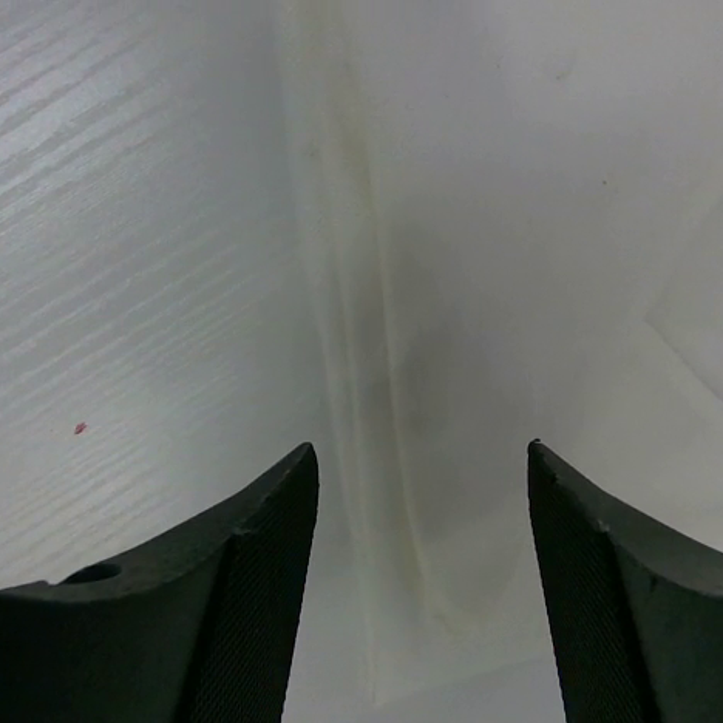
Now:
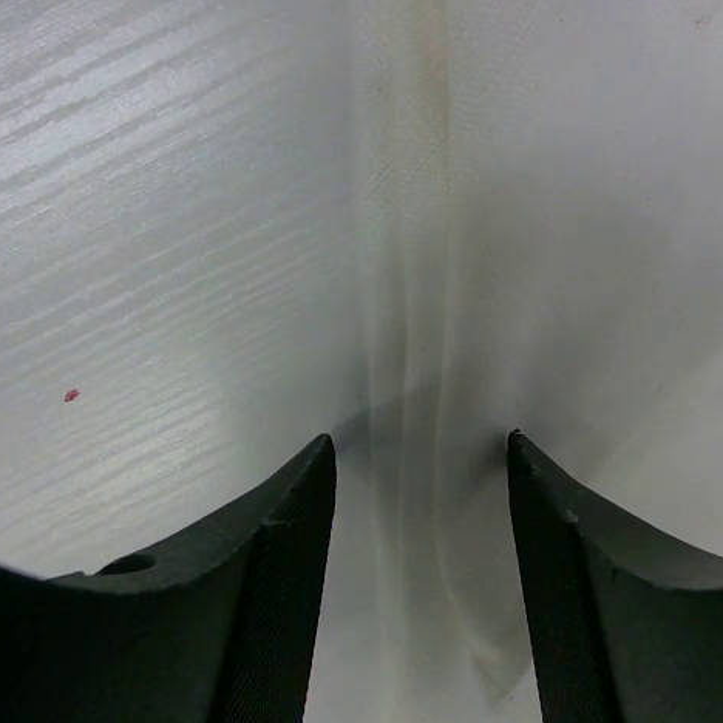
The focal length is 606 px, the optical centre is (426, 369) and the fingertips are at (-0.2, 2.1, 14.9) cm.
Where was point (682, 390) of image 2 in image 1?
[581, 366]
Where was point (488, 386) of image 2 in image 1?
[431, 377]
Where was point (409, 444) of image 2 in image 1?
[368, 430]
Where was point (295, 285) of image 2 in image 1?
[256, 314]
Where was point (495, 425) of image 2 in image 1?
[441, 409]
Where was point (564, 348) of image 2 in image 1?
[488, 341]
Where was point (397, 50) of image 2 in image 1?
[322, 121]
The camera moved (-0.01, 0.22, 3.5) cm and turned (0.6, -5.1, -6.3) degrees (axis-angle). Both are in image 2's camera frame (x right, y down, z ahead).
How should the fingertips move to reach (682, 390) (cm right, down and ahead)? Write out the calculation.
Same point in image 1: (581, 366)
Lens distortion: small
With the camera's turn undone = (581, 366) rotated by (-0.6, 5.1, 6.3) degrees = (639, 393)
Disparity in x = 639 − 682 = -43 px
Pixels from centre = 639 − 426 = 213 px
Depth = (focal length × move right − pixels from centre × move ahead) / disparity = (606 × (-0.01) − 213 × 3.5) / (-43) = (-6.06 − 745.5) / (-43) = -751.56 / (-43) = 17.5 cm
Right of the camera = (x − centre x) × depth / focal length = (682 − 426) × 17.5 / 606 = 7.4 cm
Down from the camera = (y − centre y) × depth / focal length = (390 − 369) × 17.5 / 606 = 0.6 cm
From the fingertips = (right, down, depth) − fingertips = (7.4, 0.6, 17.5) − (-0.2, 2.1, 14.9) = (7.6, -1.5, 2.6) cm
Between the fingers? no
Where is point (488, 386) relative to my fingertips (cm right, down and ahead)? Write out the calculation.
Same point in image 1: (431, 377)
Lens distortion: small
With the camera's turn undone = (431, 377) rotated by (-0.6, 5.1, 6.3) degrees = (484, 387)
Disparity in x = 484 − 488 = -4 px, too small to triangulate
Depth ≈ 15.7 cm
Right of the camera = (x − centre x) × depth / focal length = (488 − 426) × 15.7 / 606 = 1.6 cm
Down from the camera = (y − centre y) × depth / focal length = (386 − 369) × 15.7 / 606 = 0.4 cm
From the fingertips = (right, down, depth) − fingertips = (1.6, 0.4, 15.7) − (-0.2, 2.1, 14.9) = (1.8, -1.7, 0.8) cm
Between the fingers? no
